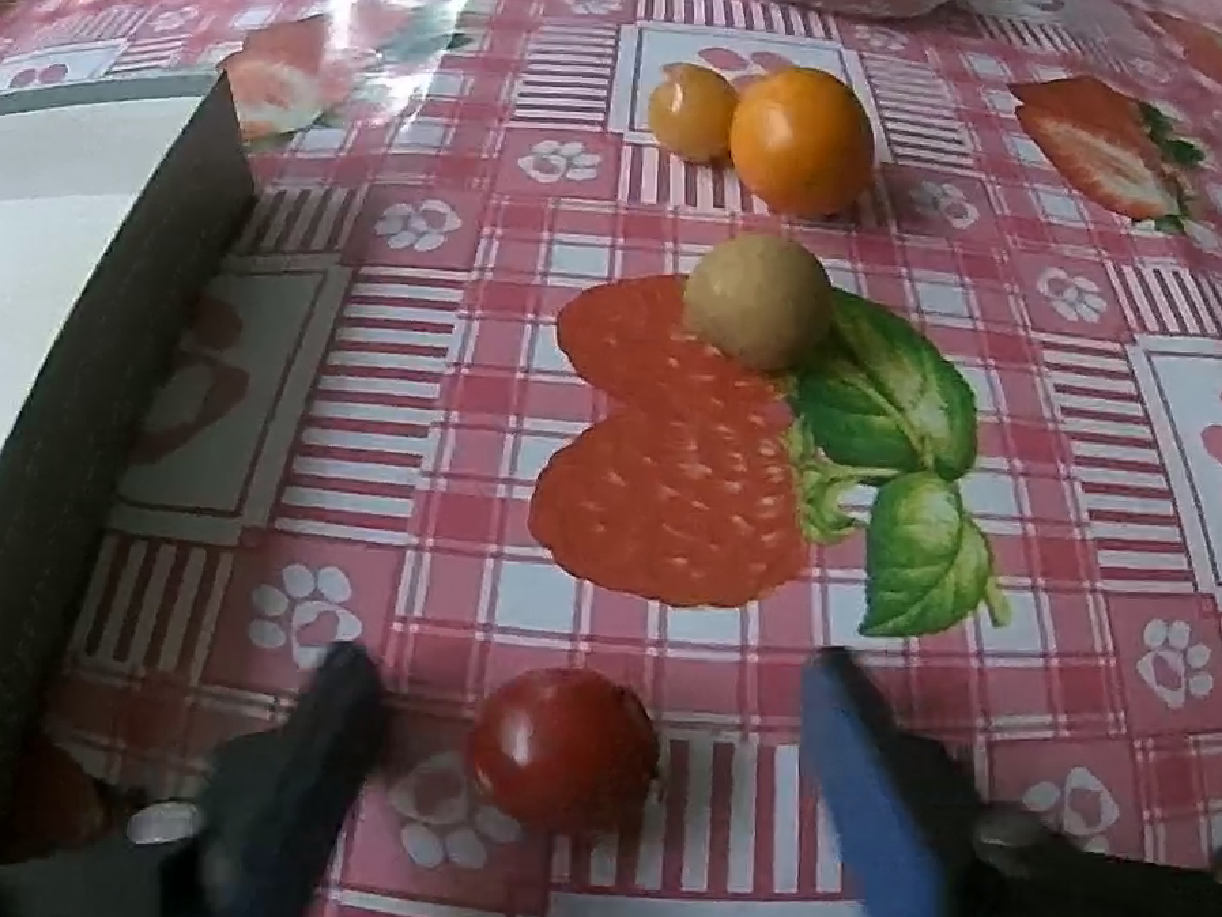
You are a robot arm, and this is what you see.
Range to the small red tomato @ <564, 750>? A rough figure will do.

10 cm

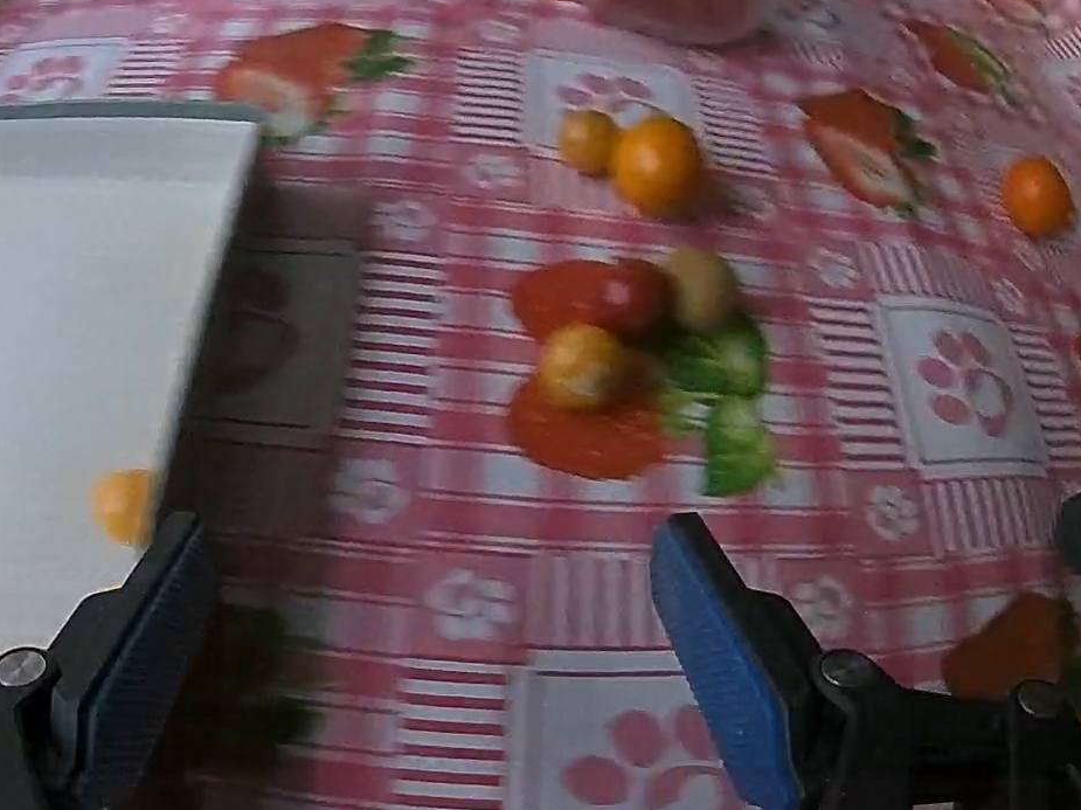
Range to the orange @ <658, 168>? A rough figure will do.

22 cm

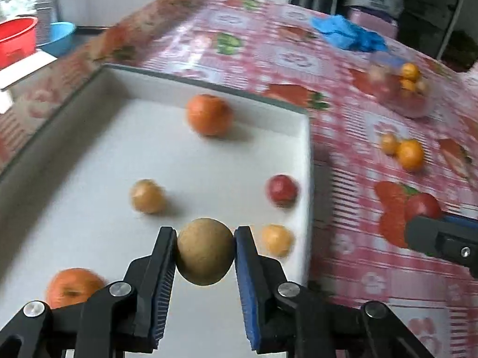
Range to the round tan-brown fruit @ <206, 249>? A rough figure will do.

10 cm

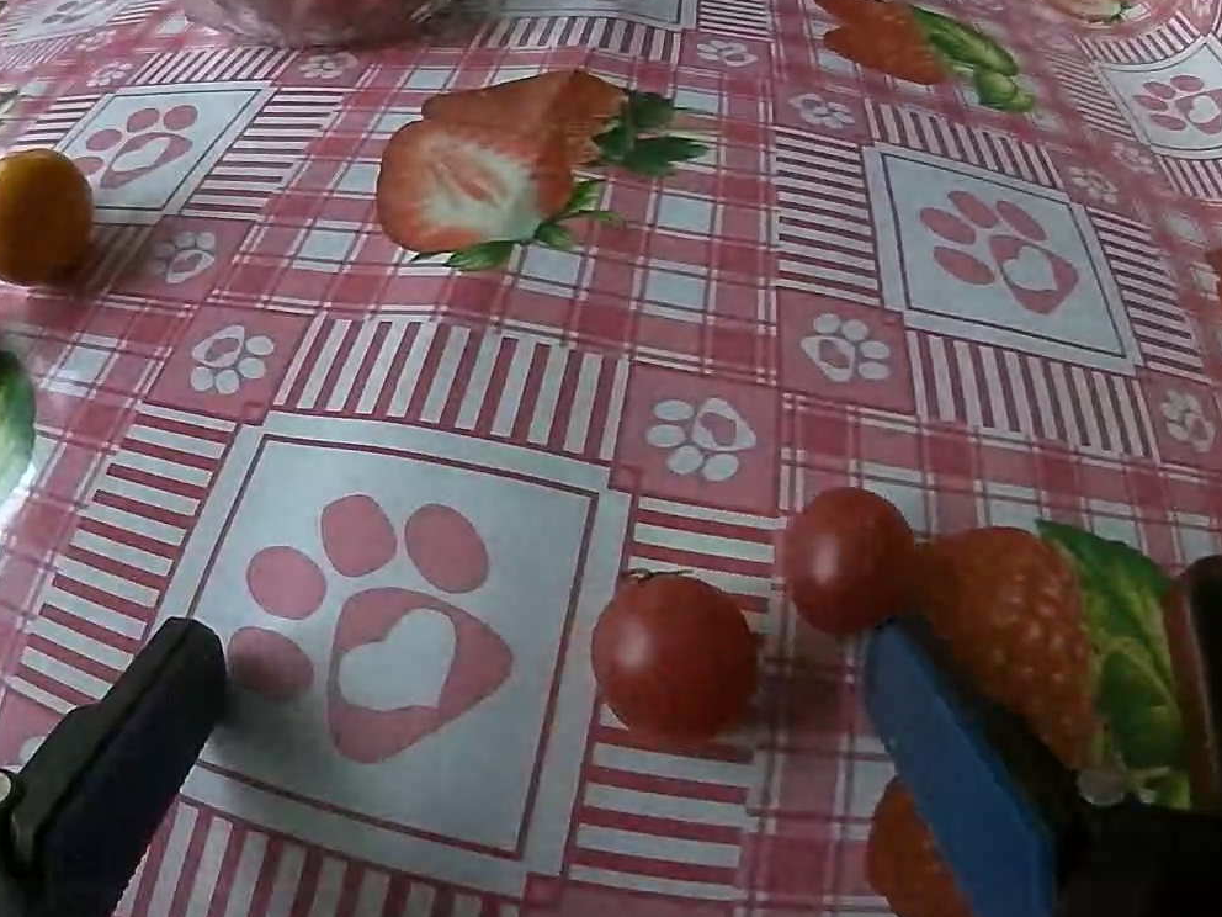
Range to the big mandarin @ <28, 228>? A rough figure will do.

15 cm

